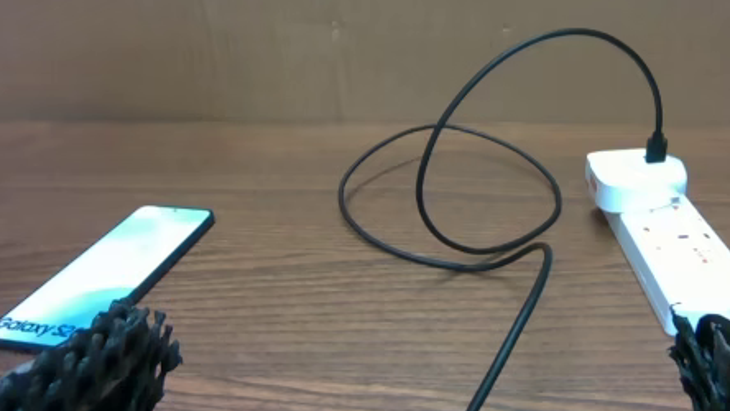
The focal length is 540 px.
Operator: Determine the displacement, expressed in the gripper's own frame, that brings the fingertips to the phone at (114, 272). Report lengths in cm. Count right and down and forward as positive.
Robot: -23.6, 17.6, 24.2
